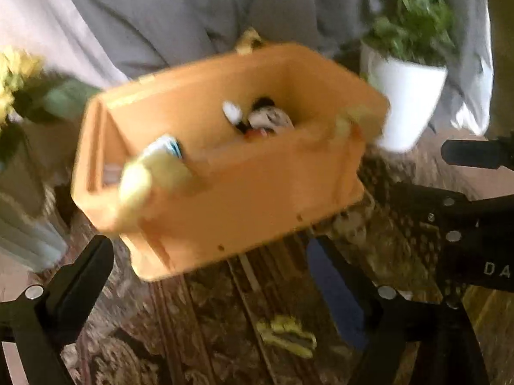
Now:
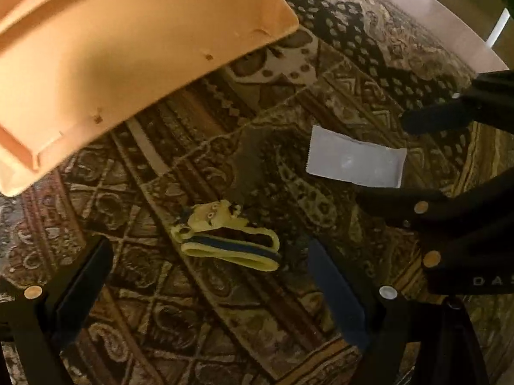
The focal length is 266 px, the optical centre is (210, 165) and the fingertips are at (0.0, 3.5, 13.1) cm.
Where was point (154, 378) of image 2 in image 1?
out of view
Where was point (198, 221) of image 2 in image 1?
[277, 325]
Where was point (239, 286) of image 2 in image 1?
[287, 363]
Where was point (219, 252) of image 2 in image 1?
[282, 342]
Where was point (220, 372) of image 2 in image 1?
out of view
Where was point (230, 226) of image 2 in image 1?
[294, 331]
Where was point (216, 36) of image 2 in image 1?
[307, 204]
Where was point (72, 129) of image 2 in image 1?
[201, 250]
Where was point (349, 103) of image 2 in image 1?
[383, 259]
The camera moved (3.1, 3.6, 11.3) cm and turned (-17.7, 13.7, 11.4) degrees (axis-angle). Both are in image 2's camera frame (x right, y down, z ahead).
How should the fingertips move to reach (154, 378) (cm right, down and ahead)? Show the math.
Match in image 1: out of view, so can't triangulate
Depth ≈ 11.3 cm
Right of the camera ≈ -3.2 cm
Down from the camera ≈ 12.2 cm
Offset = (right, down, depth) - fingertips = (-3.2, 12.2, 11.3) - (0.0, 3.5, 13.1) = (-3.2, 8.7, -1.8) cm
Between the fingers? no
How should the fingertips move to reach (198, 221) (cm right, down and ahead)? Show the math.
Match in image 1: (277, 325)
Lens distortion: too large to triangulate
Depth ≈ 12.3 cm
Right of the camera = (x - centre x) · depth / focal length = (198 - 210) · 12.3 / 266 = -0.6 cm
Down from the camera = (y - centre y) · depth / focal length = (221 - 165) · 12.3 / 266 = 2.6 cm
Offset = (right, down, depth) - fingertips = (-0.6, 2.6, 12.3) - (0.0, 3.5, 13.1) = (-0.6, -0.9, -0.8) cm
Between the fingers? maybe
